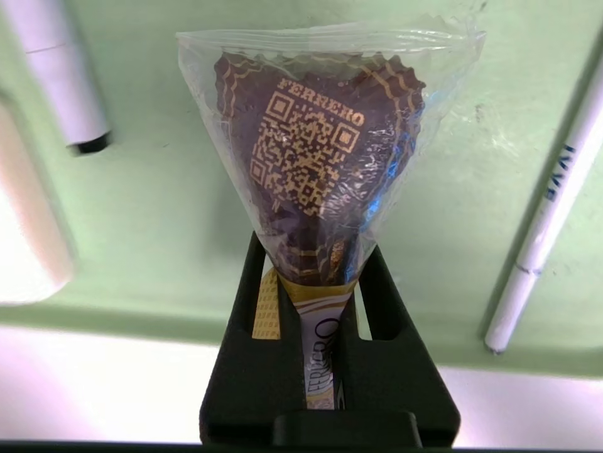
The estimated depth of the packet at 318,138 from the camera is 7.5 centimeters.
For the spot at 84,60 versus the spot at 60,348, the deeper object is the spot at 60,348.
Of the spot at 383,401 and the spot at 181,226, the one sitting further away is the spot at 181,226.
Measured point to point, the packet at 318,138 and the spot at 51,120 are 13.2 centimeters apart.
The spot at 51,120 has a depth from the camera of 15.4 centimeters.
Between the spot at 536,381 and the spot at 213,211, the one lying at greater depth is the spot at 536,381.
